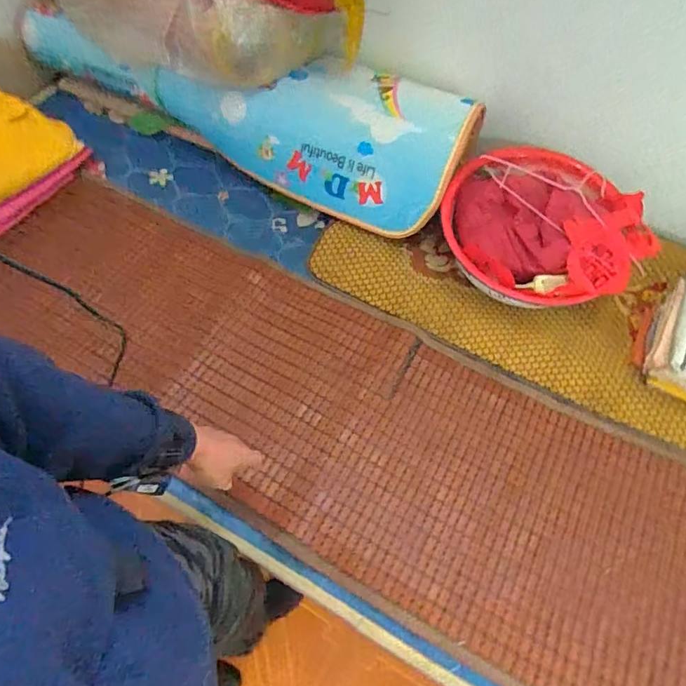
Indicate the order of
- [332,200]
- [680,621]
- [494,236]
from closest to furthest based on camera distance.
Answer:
[680,621], [494,236], [332,200]

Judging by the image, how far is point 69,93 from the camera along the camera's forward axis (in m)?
1.238

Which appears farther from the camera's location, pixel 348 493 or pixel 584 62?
pixel 584 62

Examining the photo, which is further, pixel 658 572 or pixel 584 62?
pixel 584 62

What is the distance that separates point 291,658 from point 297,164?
1.254 m

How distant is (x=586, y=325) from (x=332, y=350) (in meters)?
0.532

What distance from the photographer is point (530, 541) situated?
2.552ft

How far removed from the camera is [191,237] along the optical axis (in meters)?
1.118

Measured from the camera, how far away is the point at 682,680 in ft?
2.234

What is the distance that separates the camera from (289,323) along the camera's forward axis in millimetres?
1002

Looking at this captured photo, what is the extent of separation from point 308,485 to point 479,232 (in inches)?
24.07

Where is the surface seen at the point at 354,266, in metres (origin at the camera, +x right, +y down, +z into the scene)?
(0.026, -0.167, 1.026)

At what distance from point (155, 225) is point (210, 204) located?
0.456 ft

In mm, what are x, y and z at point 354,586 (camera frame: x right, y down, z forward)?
(19, 385, 749)

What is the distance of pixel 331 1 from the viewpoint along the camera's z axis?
2.862 ft

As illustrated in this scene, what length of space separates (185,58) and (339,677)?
5.047ft

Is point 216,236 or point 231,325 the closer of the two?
point 231,325

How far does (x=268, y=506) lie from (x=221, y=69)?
90.1 centimetres

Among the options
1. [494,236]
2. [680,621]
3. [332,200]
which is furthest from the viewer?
[332,200]

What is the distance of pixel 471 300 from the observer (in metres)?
0.998

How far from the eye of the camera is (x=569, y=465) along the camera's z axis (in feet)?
2.761

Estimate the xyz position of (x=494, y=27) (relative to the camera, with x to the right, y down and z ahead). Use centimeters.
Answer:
(30.7, -64.1, 93.5)

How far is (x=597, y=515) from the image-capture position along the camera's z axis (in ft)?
2.631
